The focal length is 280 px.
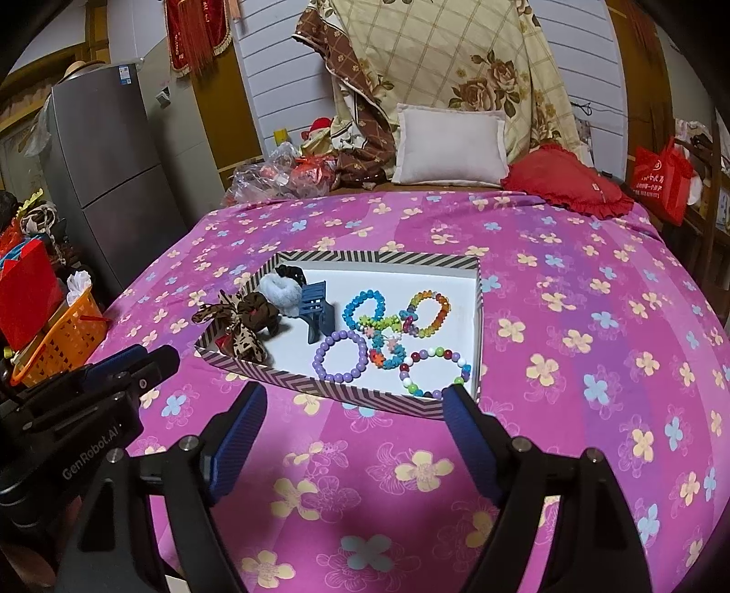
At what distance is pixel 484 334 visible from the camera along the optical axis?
295mm

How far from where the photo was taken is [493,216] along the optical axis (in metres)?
0.513

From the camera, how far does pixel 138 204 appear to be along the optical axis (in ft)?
3.368

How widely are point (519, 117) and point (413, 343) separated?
1.007 metres

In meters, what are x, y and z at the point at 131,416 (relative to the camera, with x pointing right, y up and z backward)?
(-0.086, -0.041, -0.078)

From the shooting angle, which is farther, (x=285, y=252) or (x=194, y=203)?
(x=194, y=203)

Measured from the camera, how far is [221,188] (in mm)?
1433

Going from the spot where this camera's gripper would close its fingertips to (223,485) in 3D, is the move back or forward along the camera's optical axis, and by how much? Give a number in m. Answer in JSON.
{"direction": "back", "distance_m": 0.061}

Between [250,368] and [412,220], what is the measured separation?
0.405 m

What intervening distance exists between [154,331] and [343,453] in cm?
43.3

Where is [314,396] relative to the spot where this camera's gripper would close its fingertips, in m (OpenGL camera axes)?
(-0.040, -0.051, -0.150)

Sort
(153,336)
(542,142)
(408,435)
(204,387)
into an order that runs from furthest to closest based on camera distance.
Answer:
(542,142) > (153,336) > (204,387) > (408,435)

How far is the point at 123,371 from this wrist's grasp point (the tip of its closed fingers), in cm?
12.1

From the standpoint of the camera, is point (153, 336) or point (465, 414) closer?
point (465, 414)

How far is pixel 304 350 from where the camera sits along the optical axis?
0.330 metres

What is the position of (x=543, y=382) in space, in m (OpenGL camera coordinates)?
(0.195, -0.072, -0.229)

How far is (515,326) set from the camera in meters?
0.292

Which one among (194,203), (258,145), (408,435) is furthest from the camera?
(194,203)

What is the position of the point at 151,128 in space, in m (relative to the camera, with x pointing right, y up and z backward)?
(-1.340, 1.230, -1.196)

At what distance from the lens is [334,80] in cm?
81.0

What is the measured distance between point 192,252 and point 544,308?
820mm

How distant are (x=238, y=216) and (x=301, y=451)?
2.655 ft

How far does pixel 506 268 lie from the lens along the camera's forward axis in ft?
1.244

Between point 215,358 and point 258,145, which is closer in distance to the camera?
point 215,358

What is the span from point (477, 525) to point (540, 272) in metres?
0.362

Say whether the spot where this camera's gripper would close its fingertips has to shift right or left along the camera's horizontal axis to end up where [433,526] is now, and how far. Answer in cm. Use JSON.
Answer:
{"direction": "right", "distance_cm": 6.1}

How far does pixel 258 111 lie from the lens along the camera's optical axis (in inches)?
41.85
